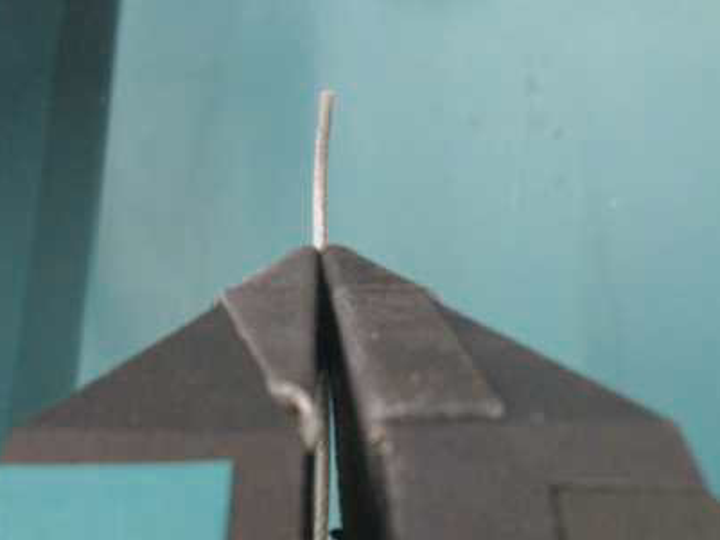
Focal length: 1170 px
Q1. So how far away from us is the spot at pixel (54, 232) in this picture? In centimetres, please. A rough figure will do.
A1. Maybe 26 centimetres.

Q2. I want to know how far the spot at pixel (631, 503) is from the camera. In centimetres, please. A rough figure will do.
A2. Roughly 7 centimetres from the viewpoint.

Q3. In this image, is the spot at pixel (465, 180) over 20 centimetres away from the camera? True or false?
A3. True

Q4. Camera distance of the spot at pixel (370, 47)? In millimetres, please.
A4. 281 millimetres from the camera.

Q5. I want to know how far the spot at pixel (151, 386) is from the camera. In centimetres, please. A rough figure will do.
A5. 9 centimetres.

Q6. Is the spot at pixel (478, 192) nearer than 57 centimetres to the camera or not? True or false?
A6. True

